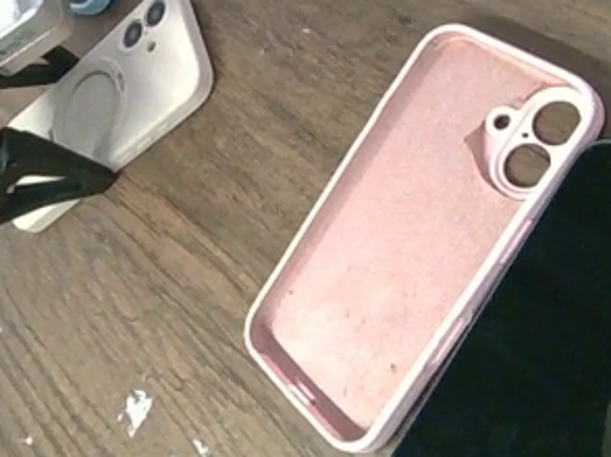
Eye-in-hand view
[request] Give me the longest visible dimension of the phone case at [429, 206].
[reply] Maybe 15.3 cm.
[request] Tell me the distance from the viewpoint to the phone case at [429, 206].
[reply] The camera is 29.6 cm from the phone case at [429, 206].
